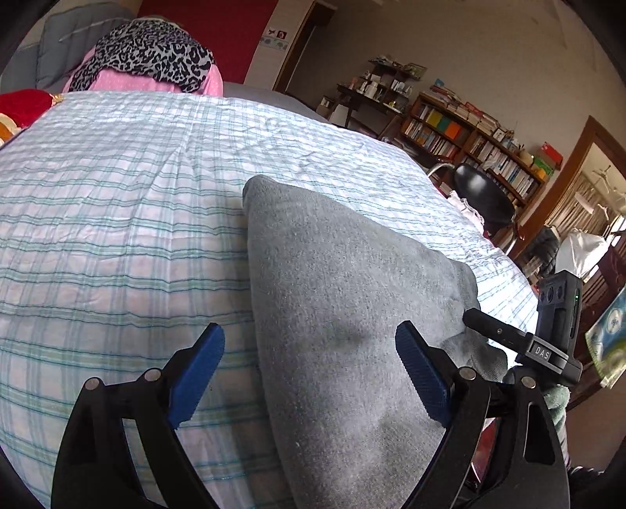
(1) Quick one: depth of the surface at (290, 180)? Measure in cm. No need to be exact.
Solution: Depth: 37 cm.
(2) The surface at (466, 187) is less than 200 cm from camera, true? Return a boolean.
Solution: true
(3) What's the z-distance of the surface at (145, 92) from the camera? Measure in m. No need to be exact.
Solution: It's about 0.40 m away.
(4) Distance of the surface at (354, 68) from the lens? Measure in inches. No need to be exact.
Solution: Roughly 114 in from the viewpoint.
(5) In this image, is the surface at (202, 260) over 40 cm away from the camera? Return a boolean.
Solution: false
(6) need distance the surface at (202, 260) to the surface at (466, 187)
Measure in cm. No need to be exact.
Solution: Around 135 cm, point to point.
